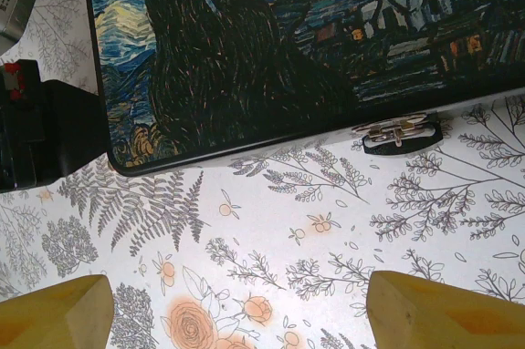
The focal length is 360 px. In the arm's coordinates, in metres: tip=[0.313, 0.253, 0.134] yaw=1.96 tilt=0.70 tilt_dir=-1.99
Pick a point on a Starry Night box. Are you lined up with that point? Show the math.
Starry Night box: at (288, 26)
Going straight down, the gripper lands at: (345, 224)
Offset right in the picture ≈ 0.003 m
Offset up in the picture ≈ 0.080 m
Picture right, in the arm's axes = (cos(yaw), sin(yaw)) = (cos(1.96), sin(1.96)) = (-0.379, 0.925)
Picture up, in the arm's axes = (-sin(yaw), cos(yaw)) = (-0.925, -0.379)
Move = offset right * picture right + offset up * picture up = 0.003 * (-0.379, 0.925) + 0.080 * (-0.925, -0.379) = (-0.075, -0.028) m
New position = tip + move = (0.313, 0.253) + (-0.075, -0.028) = (0.238, 0.225) m
Length of the move = sqrt((-0.075)^2 + (-0.028)^2) = 0.080 m
Lined up (within 0.02 m)? 0.080 >= 0.02, so no
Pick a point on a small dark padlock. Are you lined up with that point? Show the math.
Small dark padlock: at (395, 132)
Going straight down, the gripper lands at: (345, 224)
Offset right in the picture ≈ 0.033 m
Offset up in the picture ≈ 0.044 m
Picture right, in the arm's axes = (cos(yaw), sin(yaw)) = (cos(1.96), sin(1.96)) = (-0.379, 0.925)
Picture up, in the arm's axes = (-sin(yaw), cos(yaw)) = (-0.925, -0.379)
Move = offset right * picture right + offset up * picture up = 0.033 * (-0.379, 0.925) + 0.044 * (-0.925, -0.379) = (-0.053, 0.014) m
New position = tip + move = (0.313, 0.253) + (-0.053, 0.014) = (0.260, 0.267) m
Length of the move = sqrt((-0.053)^2 + 0.014^2) = 0.055 m
Lined up (within 0.02 m)? 0.055 >= 0.02, so no
